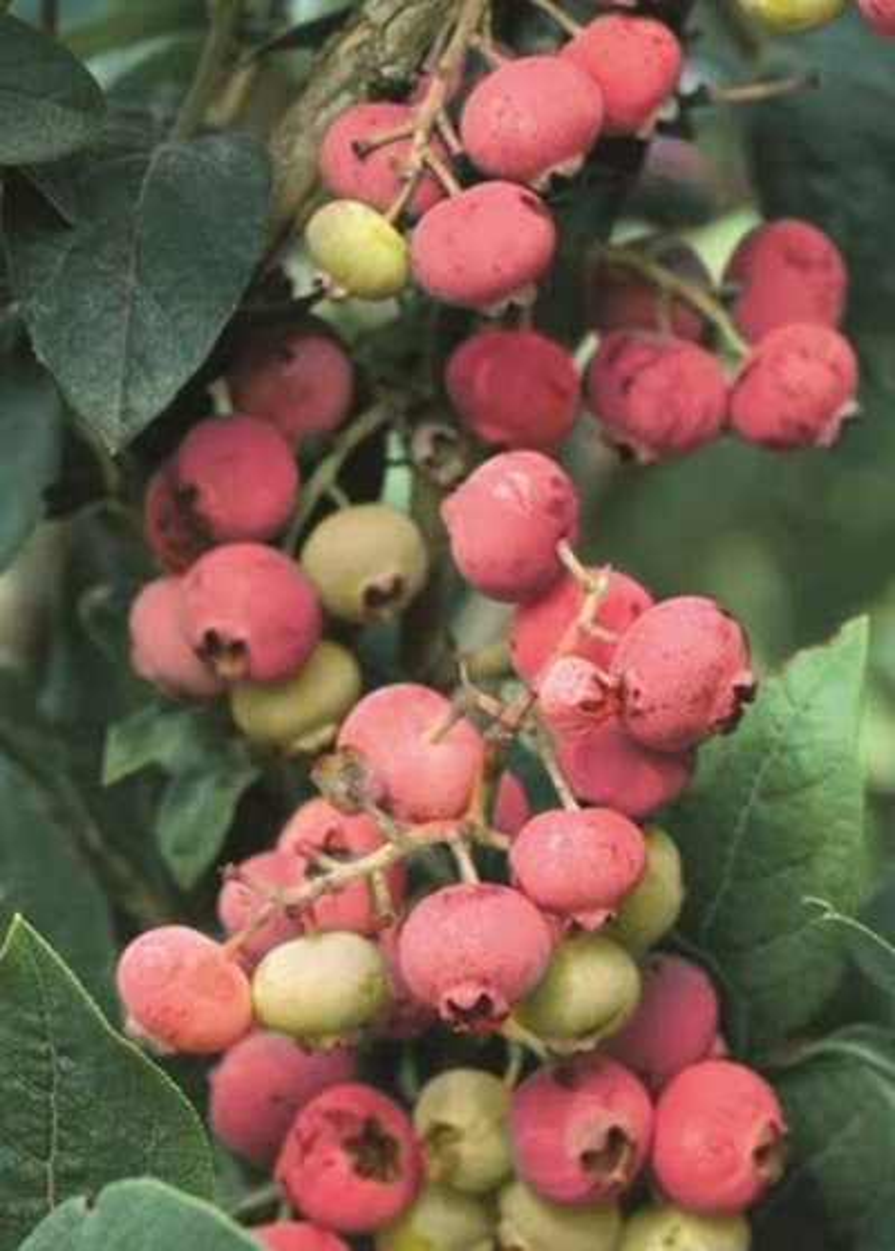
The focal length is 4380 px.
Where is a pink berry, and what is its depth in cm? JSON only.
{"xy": [717, 1137], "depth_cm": 39.6}
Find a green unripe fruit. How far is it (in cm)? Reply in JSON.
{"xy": [321, 988], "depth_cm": 37.5}
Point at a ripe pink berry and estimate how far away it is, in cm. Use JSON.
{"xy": [511, 524], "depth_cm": 38.6}
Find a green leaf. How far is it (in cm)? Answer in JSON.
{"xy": [782, 838], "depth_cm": 42.1}
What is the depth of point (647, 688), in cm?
37.0
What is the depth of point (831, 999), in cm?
43.1
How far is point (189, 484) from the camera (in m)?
0.422
